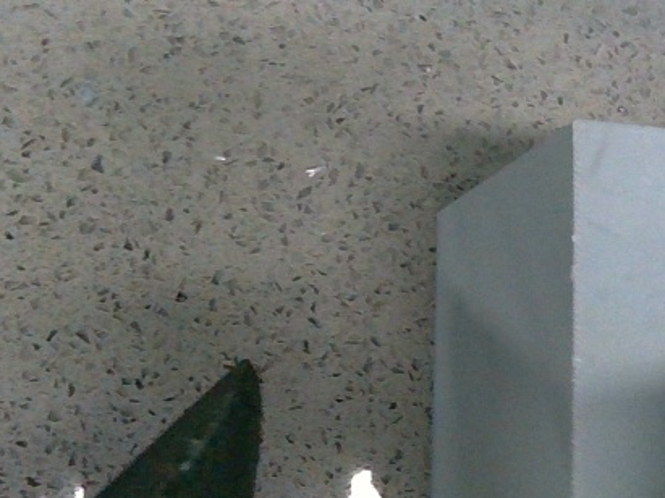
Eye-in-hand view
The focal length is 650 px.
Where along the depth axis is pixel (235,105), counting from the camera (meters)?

0.165 m

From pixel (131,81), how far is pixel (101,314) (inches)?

2.2 in

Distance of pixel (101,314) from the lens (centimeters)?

15.5 cm

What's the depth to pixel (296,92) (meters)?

0.167 m

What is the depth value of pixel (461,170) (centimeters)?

16.9 cm

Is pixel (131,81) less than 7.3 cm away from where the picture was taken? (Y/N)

N

